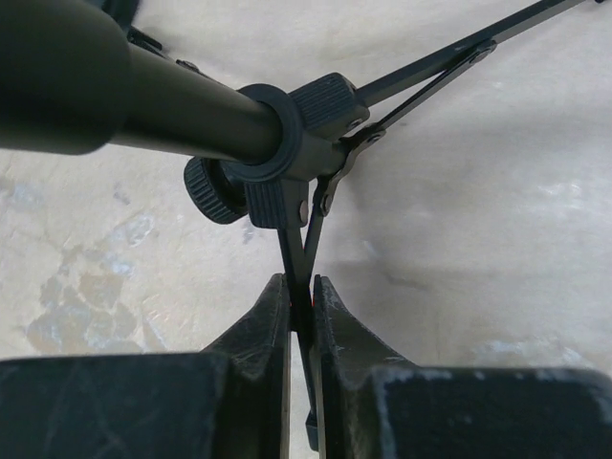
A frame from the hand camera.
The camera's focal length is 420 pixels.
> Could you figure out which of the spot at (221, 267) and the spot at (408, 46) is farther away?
The farther one is the spot at (221, 267).
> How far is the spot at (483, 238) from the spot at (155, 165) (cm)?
~14.5 centimeters
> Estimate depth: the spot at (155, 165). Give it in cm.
Depth: 19.4 centimeters.
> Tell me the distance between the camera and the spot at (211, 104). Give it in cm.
That's 7.1 centimeters.
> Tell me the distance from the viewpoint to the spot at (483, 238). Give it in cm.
14.6 centimeters.
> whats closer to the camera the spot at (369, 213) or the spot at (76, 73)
The spot at (76, 73), it seems.
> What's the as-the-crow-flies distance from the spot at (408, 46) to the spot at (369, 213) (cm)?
The distance is about 6.2 centimeters.
